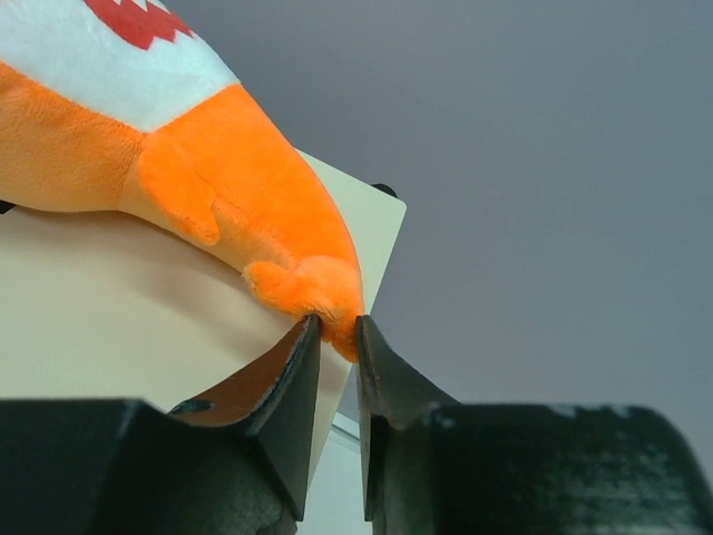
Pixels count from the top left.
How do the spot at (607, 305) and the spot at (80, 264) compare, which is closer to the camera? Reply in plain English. Looking at the spot at (607, 305) and the spot at (80, 264), the camera sits closer to the spot at (80, 264).
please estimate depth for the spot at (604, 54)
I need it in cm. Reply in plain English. In camera coordinates, the spot at (604, 54) has a depth of 24.9 cm.
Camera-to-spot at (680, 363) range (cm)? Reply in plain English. The spot at (680, 363) appears at a camera distance of 37.7 cm.
